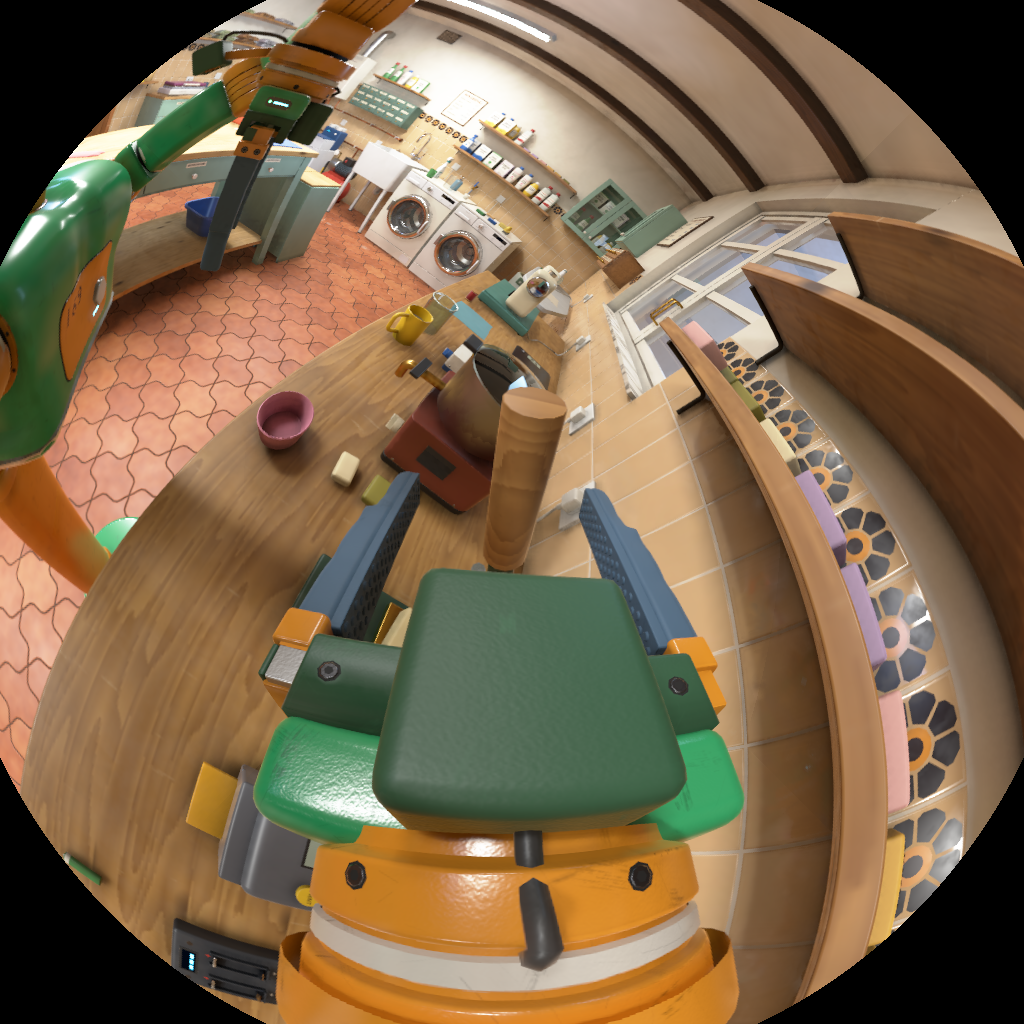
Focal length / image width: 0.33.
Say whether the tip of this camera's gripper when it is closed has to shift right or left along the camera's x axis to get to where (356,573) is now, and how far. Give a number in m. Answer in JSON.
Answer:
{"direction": "left", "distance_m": 0.040}

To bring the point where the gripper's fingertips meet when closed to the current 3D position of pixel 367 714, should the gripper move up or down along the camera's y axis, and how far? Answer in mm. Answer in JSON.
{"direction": "down", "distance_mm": 42}

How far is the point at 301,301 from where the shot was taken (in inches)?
61.31

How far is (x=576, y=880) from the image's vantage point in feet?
0.07

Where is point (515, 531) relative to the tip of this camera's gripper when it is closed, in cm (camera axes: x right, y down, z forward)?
(0.7, 1.8, -0.2)

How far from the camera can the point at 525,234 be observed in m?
2.67

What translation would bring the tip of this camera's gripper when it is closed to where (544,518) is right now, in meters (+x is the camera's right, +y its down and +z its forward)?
(0.073, 0.022, 0.547)

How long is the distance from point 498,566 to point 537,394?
9.8 cm

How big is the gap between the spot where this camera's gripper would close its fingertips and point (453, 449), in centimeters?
34.0

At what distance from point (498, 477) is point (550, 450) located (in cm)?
2.7

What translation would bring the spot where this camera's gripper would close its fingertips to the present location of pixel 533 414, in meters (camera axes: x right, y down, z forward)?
(0.013, -0.027, -0.047)

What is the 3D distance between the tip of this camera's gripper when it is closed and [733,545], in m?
0.31

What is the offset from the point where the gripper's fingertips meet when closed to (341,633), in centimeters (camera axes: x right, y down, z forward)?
(-3.7, 3.9, -9.4)

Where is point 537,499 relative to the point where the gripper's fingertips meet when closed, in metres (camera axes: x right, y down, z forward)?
(0.017, 0.003, -0.013)

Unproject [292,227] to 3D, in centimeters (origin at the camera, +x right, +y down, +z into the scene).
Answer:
(-140.8, -182.5, 132.4)

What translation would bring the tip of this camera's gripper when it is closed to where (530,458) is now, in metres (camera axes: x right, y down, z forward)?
(0.012, -0.013, -0.035)

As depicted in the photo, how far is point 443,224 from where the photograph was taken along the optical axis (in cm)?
223.3

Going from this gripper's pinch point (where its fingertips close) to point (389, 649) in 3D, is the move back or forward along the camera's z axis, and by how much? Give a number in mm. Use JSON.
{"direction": "back", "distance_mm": 109}

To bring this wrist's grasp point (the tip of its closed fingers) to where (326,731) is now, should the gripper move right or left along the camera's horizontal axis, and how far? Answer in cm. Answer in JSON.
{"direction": "left", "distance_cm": 2.4}

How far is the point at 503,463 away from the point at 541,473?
16 mm
